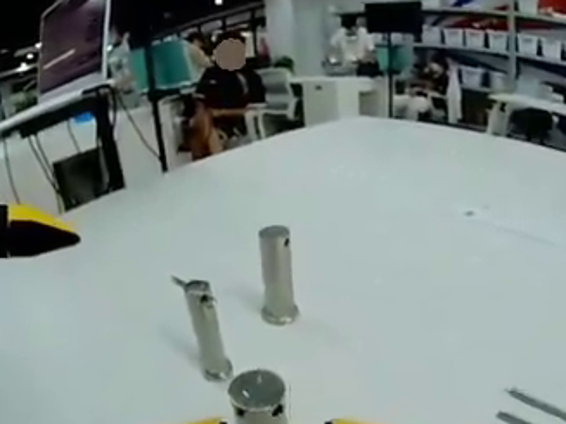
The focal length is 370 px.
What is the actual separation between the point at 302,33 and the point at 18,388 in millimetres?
6055

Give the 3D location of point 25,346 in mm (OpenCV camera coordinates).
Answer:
(-199, 99, 218)

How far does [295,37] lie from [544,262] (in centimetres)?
588.0

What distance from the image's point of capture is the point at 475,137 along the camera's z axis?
0.801 metres

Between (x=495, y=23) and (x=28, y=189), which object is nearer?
(x=28, y=189)

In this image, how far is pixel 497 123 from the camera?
285.9 centimetres

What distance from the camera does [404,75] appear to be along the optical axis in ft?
13.404

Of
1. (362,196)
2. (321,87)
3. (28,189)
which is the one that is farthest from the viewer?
(321,87)

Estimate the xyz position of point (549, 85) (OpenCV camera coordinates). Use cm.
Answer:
(352.8, -179.8, 370.4)

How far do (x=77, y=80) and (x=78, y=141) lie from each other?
139.6 centimetres

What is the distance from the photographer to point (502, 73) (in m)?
4.137

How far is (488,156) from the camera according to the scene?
25.02 inches

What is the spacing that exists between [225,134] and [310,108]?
1449 millimetres

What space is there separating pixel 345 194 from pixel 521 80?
199.14 inches

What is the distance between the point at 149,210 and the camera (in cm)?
46.1

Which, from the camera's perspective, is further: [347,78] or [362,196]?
[347,78]

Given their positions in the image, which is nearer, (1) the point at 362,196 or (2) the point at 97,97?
(1) the point at 362,196

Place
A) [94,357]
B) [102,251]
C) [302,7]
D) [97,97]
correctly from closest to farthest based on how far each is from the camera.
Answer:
[94,357]
[102,251]
[97,97]
[302,7]

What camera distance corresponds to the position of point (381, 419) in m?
0.162

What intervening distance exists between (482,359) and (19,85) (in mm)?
5312

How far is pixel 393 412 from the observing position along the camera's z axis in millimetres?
165

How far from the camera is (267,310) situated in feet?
0.794

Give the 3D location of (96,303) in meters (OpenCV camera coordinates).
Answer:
(-0.156, 0.074, 0.271)
